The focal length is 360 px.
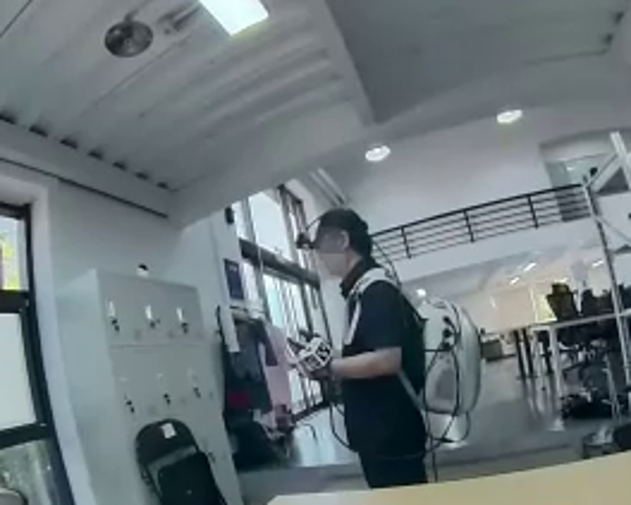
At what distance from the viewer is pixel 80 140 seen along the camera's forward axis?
7.593ft

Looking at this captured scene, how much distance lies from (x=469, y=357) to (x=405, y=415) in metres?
0.301

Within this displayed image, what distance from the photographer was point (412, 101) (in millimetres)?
2612

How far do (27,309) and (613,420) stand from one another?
12.604 feet

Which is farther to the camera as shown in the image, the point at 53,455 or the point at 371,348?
the point at 53,455

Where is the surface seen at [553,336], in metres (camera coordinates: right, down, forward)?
(2.152, 0.634, 2.844)

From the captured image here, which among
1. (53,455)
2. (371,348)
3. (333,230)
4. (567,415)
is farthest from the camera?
(567,415)

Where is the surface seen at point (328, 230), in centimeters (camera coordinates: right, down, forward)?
(4.8, -8.1, 137.5)

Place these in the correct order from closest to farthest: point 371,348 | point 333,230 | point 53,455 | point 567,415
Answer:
point 371,348, point 333,230, point 53,455, point 567,415

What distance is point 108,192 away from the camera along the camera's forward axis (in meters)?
2.599

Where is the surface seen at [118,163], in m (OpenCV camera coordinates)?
(-1.462, -0.727, 2.692)

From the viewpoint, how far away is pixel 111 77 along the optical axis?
195.5 cm

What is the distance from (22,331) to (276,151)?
213.5cm

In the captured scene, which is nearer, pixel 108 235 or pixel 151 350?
pixel 151 350

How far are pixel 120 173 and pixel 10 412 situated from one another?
1.843 metres

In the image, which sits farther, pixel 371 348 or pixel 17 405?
pixel 17 405

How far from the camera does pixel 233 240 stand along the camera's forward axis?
415.8 centimetres

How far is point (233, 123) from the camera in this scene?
104.05 inches

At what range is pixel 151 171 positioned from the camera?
289.1 cm

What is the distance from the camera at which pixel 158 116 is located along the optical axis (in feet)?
7.792

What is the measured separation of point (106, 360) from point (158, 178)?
175.2cm

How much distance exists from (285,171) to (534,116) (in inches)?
171.43

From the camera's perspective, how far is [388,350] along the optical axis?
108.1cm
